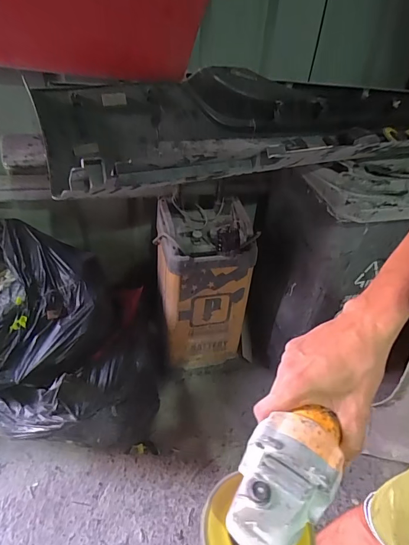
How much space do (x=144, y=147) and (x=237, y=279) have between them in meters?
0.588

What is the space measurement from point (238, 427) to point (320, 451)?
1.173m

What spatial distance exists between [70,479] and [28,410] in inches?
12.76

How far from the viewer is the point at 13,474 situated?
1.181m

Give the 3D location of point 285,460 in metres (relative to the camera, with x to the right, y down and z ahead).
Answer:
(0.061, 0.141, 0.279)

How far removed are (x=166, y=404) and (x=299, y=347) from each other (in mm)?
1178

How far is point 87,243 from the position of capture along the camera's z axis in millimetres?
1456

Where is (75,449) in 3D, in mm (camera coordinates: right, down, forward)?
(-435, 600, 1253)

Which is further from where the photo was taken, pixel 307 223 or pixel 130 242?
pixel 130 242

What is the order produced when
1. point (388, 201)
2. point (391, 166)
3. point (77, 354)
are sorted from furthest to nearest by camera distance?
point (77, 354)
point (391, 166)
point (388, 201)

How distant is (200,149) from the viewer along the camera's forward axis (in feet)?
2.879

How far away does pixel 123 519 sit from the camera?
3.635ft

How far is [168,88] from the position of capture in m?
0.870

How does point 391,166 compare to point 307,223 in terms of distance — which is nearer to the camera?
point 391,166

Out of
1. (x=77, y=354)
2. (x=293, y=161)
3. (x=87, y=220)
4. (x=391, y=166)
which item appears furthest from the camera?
(x=87, y=220)

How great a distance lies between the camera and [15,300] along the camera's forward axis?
1.119 metres

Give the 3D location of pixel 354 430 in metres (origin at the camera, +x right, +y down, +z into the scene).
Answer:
(0.124, 0.130, 0.306)

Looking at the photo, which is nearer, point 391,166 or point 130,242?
point 391,166

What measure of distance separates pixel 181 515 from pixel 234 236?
86.3 cm

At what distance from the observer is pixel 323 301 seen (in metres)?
1.188

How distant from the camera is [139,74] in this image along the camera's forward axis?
4.431ft

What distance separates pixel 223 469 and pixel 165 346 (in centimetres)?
55.1

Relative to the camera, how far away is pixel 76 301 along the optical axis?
1148 millimetres
